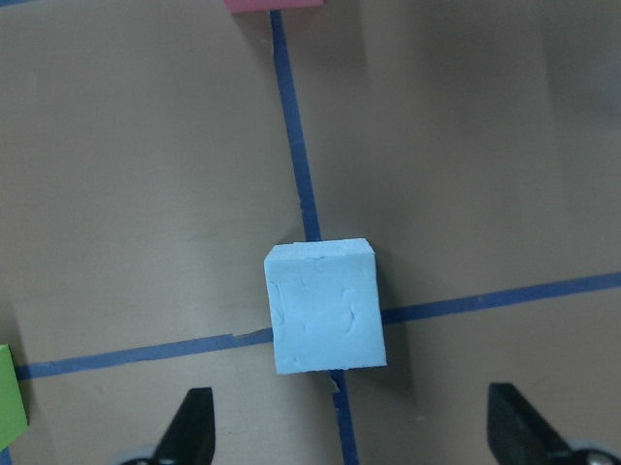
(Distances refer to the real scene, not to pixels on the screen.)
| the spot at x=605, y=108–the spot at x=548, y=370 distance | 17.2 cm |
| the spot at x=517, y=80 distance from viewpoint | 27.7 cm |
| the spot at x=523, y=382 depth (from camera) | 30.1 cm |
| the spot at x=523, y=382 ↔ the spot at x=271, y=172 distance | 21.7 cm |
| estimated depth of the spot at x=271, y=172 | 28.5 cm |
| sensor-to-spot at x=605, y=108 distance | 27.8 cm |
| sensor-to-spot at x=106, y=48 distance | 27.8 cm |
